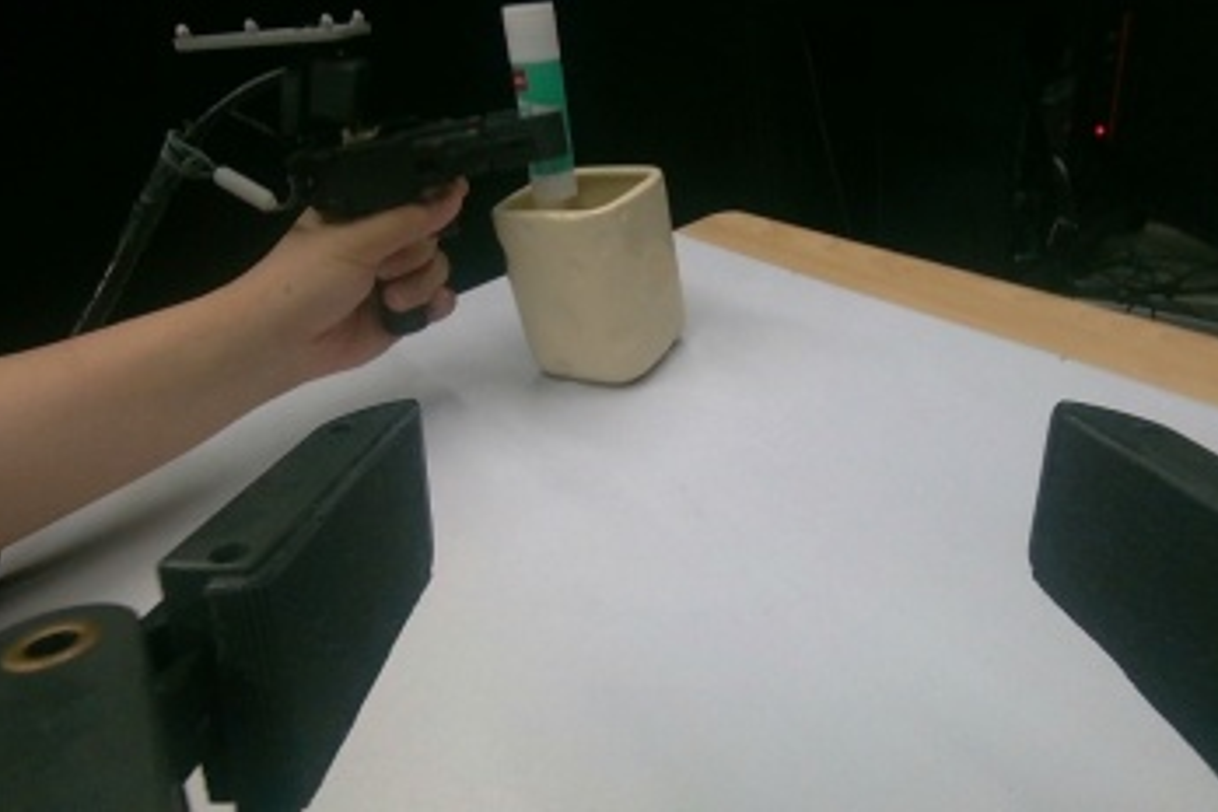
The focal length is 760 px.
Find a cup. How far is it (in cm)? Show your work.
Position in the image: (589, 243)
Edges: (516, 297), (672, 258)
Apparent size = √((672 - 516)² + (297 - 258)²) = 161 px
True size ≈ 9.2 cm
Distance from the camera = focal length × true size / apparent size = 760 × 9.2 / 161 = 43.4 cm
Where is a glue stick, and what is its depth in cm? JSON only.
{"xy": [530, 33], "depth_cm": 37.3}
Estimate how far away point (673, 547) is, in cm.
32.9
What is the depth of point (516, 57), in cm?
38.2
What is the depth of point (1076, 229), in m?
1.80
